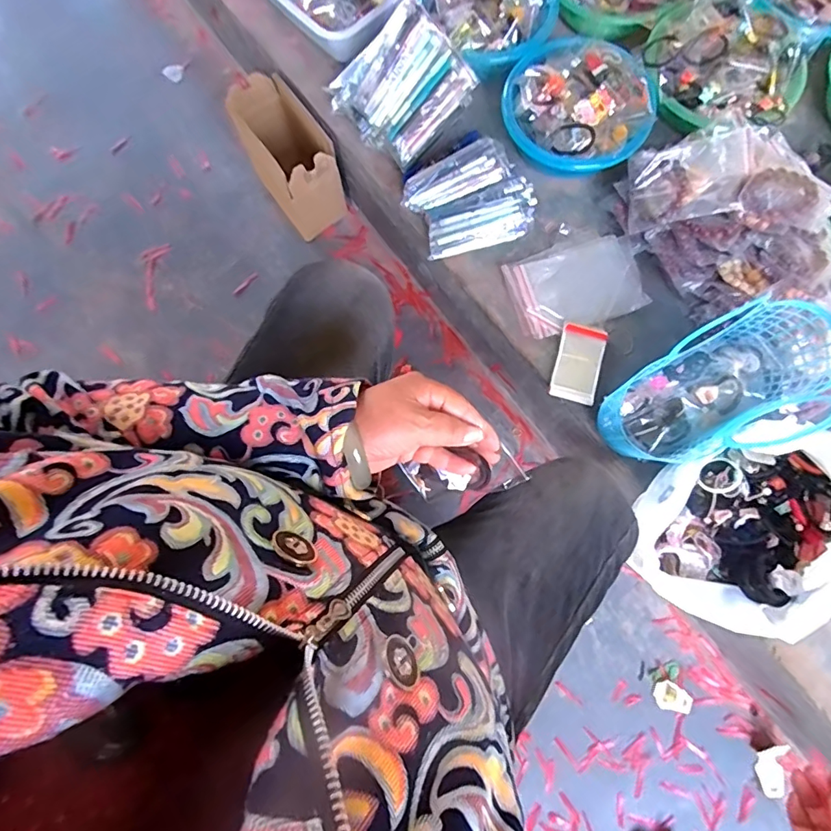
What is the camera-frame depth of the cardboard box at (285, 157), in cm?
91.6
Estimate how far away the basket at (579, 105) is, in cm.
75.1
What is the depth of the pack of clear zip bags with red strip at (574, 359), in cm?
71.7
